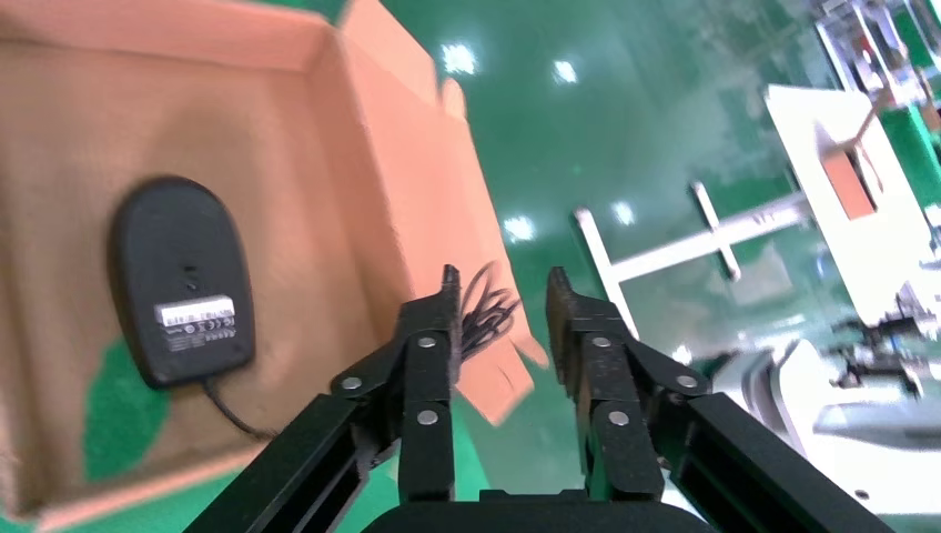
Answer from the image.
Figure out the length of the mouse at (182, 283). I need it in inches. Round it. approx. 5 inches
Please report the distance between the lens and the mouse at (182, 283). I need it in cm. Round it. approx. 26 centimeters
